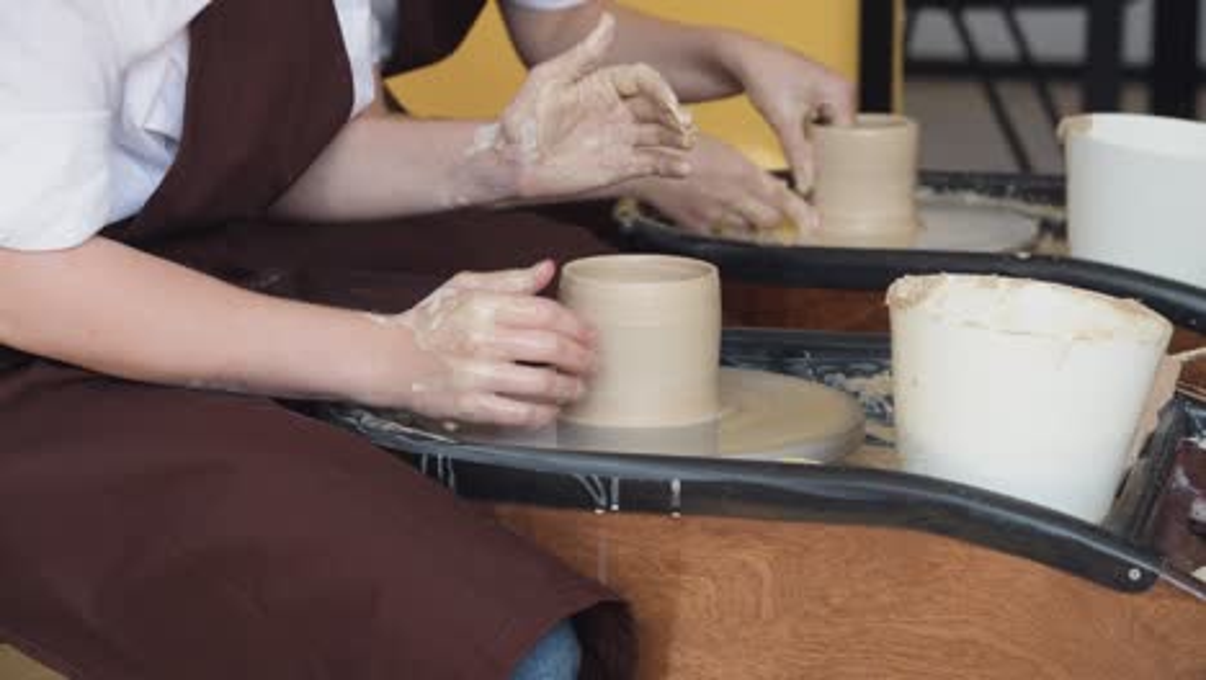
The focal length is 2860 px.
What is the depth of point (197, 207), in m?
2.31
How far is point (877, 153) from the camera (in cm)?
282.6
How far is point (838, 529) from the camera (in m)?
2.02
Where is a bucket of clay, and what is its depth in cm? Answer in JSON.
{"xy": [1021, 385], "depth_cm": 203.3}
